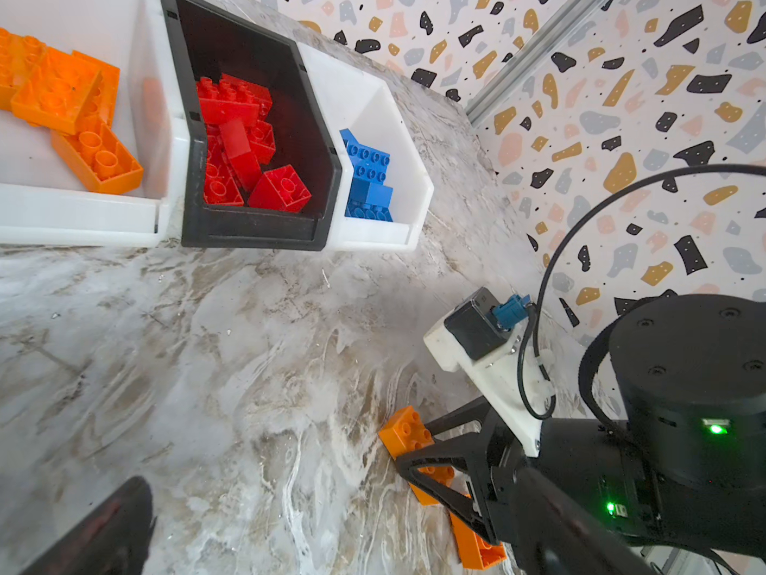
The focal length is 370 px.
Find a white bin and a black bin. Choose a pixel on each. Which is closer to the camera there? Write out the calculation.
White bin: at (6, 167), depth ≈ 23.2 cm
Black bin: at (219, 44), depth ≈ 31.2 cm
Comparison: 23.2 < 31.2
Closer to the camera: white bin
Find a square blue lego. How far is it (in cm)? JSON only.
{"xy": [367, 192], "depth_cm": 34.6}
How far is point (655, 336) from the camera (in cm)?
16.3
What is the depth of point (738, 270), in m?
0.531
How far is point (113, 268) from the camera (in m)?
0.243
